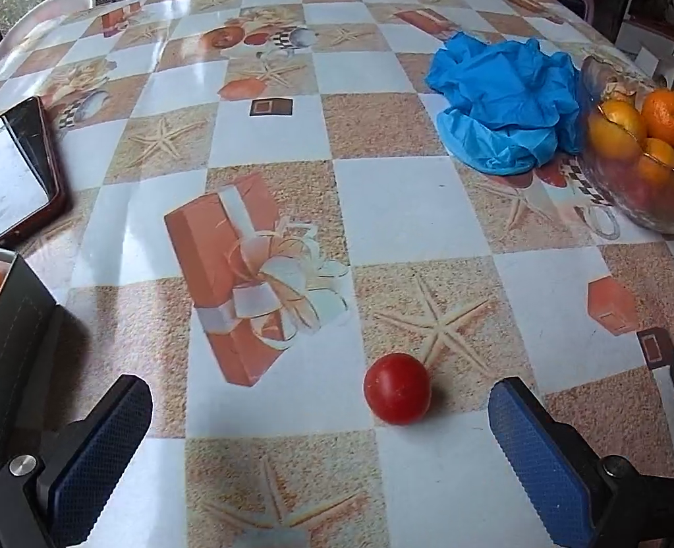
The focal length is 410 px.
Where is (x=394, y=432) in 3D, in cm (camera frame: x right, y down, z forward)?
(1.9, 5.2, 12.7)

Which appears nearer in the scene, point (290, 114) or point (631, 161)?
point (631, 161)

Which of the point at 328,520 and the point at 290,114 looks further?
the point at 290,114

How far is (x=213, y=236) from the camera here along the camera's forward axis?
0.557ft

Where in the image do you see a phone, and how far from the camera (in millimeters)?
(12, 171), 187 millimeters

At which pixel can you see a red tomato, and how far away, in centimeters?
(397, 388), 11.9 centimeters

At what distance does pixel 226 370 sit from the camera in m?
0.14

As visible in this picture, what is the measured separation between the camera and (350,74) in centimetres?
25.3

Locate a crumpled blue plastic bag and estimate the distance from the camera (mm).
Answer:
(509, 108), 192 mm

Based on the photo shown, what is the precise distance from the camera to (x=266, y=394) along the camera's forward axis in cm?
13.3

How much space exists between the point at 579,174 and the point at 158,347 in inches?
9.38

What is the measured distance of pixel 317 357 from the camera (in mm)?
142

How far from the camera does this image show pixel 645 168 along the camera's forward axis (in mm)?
150

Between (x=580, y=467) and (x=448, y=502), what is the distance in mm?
60

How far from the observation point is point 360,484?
117mm

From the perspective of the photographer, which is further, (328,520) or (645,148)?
(645,148)

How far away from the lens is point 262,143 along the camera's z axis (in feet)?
0.68

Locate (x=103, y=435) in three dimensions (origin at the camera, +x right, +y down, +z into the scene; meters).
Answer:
(-0.053, 0.038, 0.077)

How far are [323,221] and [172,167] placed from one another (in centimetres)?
8.9

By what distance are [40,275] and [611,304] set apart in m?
0.27
